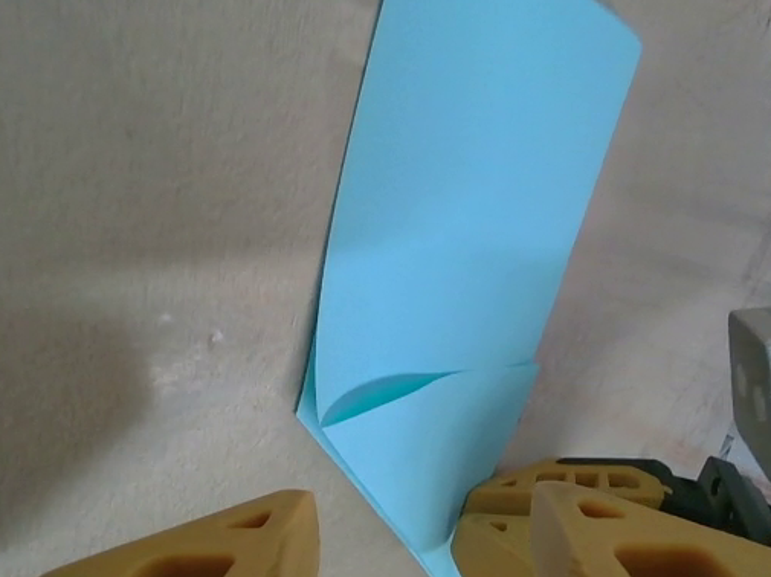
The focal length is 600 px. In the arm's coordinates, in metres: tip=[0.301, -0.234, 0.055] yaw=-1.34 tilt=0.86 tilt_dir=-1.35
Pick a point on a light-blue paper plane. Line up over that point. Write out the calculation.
Light-blue paper plane: pixel (500, 70)
Spot straight below the gripper: (268, 408)
Offset right in the picture ≈ 0.068 m
Offset up in the picture ≈ 0.057 m
Picture right, in the arm's axes = (cos(yaw), sin(yaw)) = (cos(-1.34), sin(-1.34)) = (0.229, -0.973)
Picture up, in the arm's axes = (-sin(yaw), cos(yaw)) = (0.973, 0.229)
Move = offset right × picture right + offset up × picture up = 0.068 × (0.229, -0.973) + 0.057 × (0.973, 0.229) = (0.071, -0.053) m
New position = tip + move = (0.301, -0.234) + (0.071, -0.053) = (0.372, -0.287) m
Distance to move = √(0.071² + (-0.053)²) = 0.089 m
Lined up before the move (within 0.02 m)? 0.089 ≥ 0.02, so no
